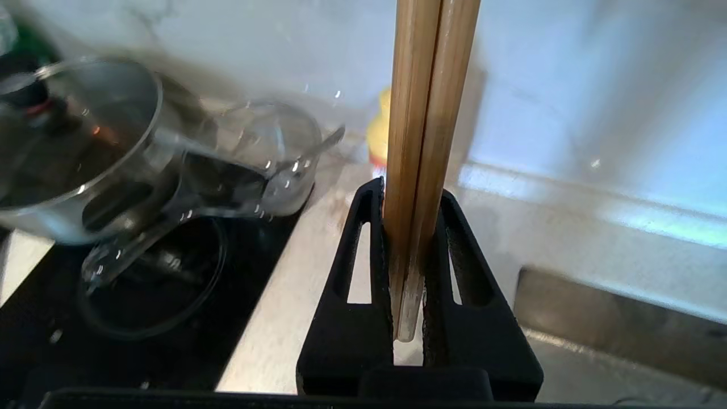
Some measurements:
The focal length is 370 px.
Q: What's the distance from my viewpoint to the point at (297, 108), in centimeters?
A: Roughly 50 cm from the viewpoint.
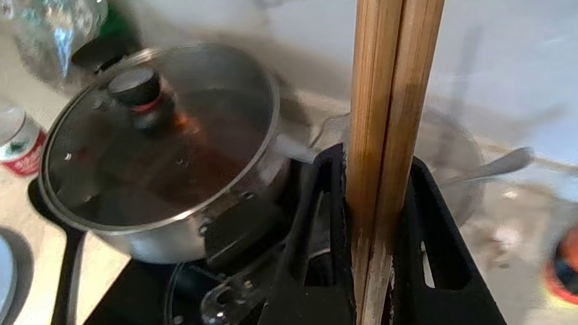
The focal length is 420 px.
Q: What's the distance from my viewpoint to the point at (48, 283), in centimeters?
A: Roughly 51 cm from the viewpoint.
